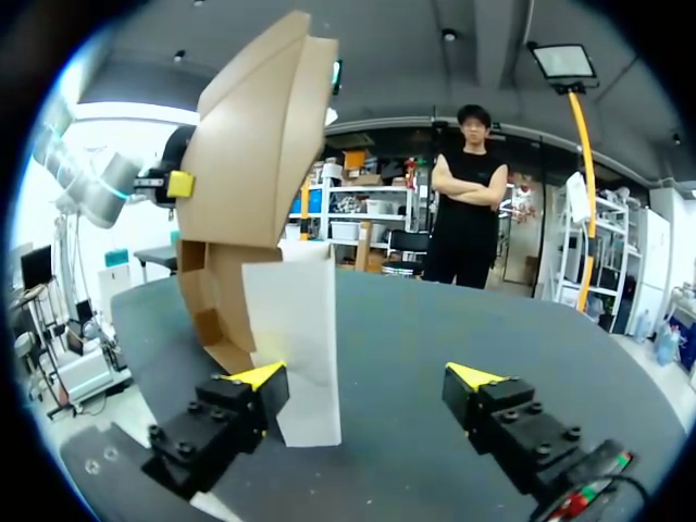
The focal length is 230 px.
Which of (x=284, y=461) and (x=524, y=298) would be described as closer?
(x=284, y=461)

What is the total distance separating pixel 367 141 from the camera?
328.3 cm

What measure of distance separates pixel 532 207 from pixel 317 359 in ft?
11.997

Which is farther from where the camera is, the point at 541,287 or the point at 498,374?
the point at 541,287

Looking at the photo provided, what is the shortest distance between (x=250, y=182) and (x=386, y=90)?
3.222 m

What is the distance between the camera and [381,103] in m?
2.495

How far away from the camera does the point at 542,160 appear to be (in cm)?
228.2

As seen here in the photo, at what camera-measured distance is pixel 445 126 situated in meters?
2.607

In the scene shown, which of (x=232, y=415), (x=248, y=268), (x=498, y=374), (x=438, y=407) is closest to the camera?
(x=232, y=415)

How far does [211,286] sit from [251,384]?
8.05 inches

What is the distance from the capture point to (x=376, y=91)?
7.373 feet

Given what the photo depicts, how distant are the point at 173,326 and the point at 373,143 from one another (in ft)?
12.502

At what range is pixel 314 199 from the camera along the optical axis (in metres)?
3.110

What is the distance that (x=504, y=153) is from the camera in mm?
2533

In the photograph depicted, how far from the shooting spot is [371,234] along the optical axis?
9.272 ft

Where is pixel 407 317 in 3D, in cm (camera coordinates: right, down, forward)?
(7.8, 6.7, 40.0)

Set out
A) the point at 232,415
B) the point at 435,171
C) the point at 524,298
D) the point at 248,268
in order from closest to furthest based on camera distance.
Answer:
the point at 232,415, the point at 248,268, the point at 524,298, the point at 435,171

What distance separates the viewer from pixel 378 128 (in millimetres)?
3047

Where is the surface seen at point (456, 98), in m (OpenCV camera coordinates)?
(1.209, -2.371, 2.090)

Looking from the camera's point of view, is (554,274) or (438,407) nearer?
(438,407)

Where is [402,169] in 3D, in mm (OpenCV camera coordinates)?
(475, -1339, 2503)

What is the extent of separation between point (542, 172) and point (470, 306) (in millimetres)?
3477

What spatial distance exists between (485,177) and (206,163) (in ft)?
4.293
